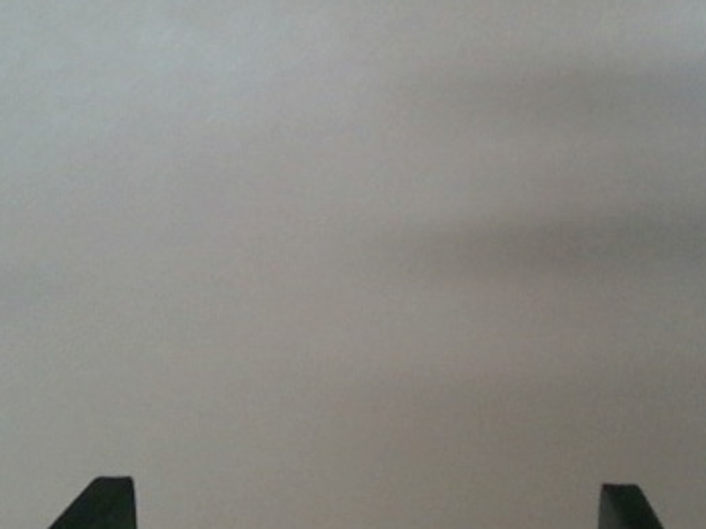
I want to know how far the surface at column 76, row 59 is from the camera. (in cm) Roughly 48.5 cm
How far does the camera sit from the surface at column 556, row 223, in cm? Roughly 49.3 cm
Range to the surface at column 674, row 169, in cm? Roughly 48.0 cm
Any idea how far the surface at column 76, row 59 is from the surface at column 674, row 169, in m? Roughly 0.376 m
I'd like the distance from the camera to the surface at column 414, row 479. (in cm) Roughly 54.2 cm
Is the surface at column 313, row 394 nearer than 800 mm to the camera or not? Yes
